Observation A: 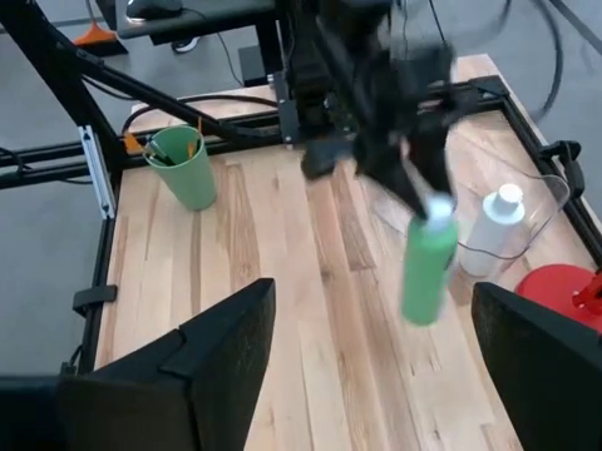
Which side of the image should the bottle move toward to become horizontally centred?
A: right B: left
B

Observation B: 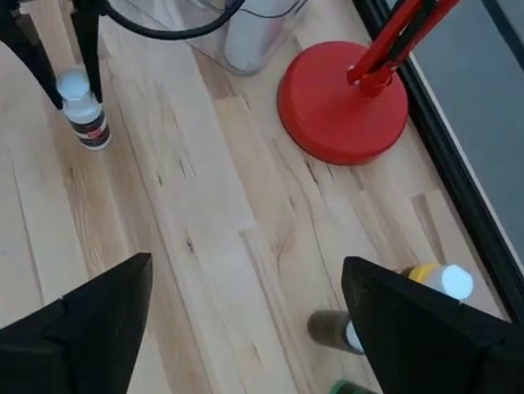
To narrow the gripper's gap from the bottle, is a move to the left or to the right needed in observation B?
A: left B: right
A

